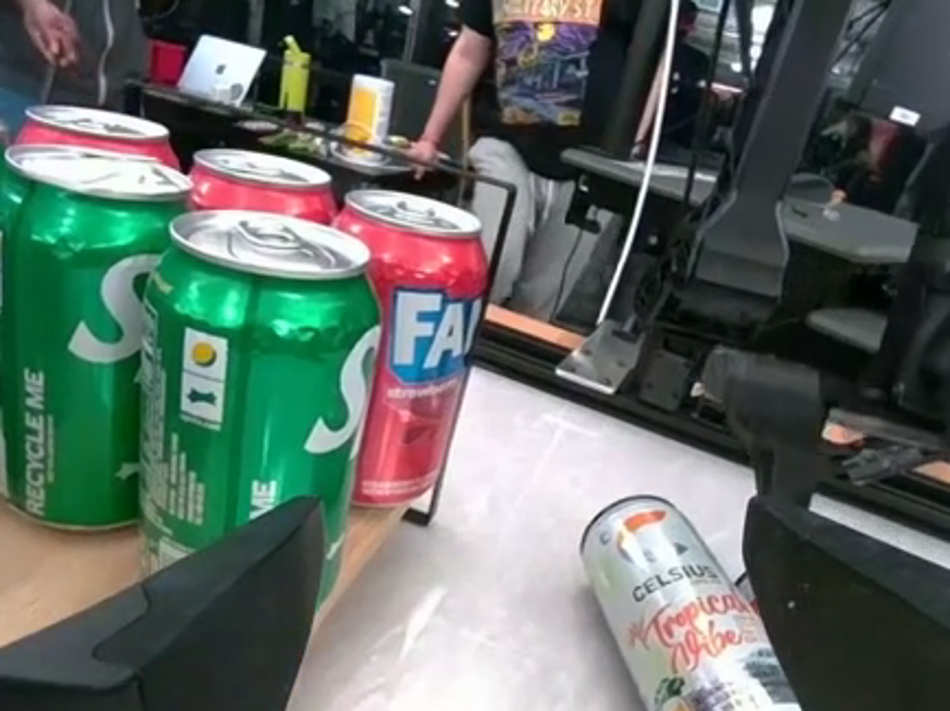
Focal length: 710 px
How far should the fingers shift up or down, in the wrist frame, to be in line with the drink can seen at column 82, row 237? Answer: 3.1 centimetres up
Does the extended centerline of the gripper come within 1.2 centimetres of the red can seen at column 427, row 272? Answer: No
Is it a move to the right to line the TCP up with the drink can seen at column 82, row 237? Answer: No
